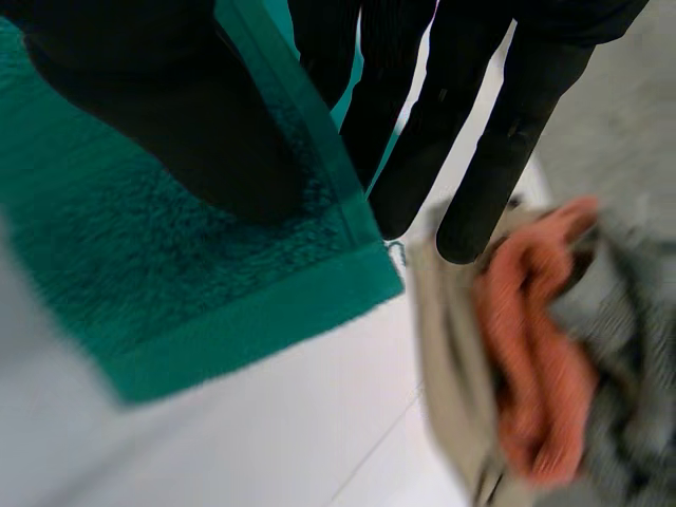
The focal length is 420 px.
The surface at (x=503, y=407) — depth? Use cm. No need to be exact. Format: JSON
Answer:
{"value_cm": 28}
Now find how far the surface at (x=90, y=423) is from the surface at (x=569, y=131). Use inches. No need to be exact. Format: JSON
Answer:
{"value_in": 25}
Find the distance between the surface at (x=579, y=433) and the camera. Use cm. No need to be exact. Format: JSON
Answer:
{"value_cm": 25}
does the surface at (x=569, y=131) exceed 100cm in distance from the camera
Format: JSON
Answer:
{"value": false}
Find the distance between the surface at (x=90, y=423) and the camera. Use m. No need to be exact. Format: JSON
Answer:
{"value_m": 0.16}
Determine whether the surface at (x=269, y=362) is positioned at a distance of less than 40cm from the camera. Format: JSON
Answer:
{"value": true}
